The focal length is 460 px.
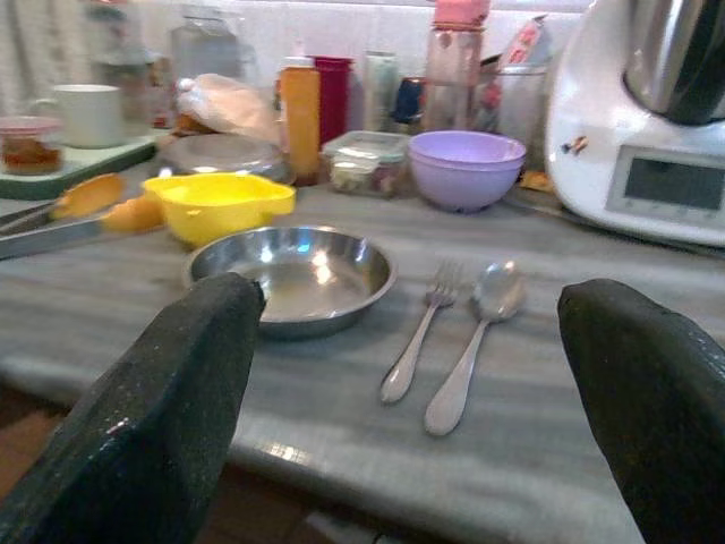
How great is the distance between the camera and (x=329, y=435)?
0.804 ft

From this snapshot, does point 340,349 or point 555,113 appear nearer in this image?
point 340,349

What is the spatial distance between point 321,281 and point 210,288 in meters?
0.293

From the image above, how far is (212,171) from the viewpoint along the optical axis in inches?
20.45

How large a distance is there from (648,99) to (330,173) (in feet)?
1.290

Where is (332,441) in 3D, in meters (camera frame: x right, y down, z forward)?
(-0.016, 0.093, 0.242)

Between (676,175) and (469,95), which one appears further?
(469,95)

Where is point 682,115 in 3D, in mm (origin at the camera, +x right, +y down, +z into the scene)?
(355, -166, 508)

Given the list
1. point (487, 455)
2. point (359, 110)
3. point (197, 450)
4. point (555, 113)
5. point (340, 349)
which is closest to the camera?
point (197, 450)

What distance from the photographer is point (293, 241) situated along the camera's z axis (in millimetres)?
412

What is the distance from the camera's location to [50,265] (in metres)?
0.397

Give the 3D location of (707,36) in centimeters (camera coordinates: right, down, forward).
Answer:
(35.3, -23.3, 47.1)

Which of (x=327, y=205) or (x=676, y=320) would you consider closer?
(x=676, y=320)

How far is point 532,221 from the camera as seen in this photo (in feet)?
1.824

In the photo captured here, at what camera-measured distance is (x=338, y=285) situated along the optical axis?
375 millimetres

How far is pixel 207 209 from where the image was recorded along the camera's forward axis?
0.393 m

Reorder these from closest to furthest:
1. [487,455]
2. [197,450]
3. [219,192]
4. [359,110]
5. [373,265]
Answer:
[197,450]
[487,455]
[373,265]
[219,192]
[359,110]

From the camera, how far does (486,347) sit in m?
0.321

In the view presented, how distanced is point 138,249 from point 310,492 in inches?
11.78

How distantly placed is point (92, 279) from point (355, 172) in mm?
337

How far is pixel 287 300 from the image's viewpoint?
35.5cm

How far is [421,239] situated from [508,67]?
385 millimetres

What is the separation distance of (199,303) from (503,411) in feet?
0.755
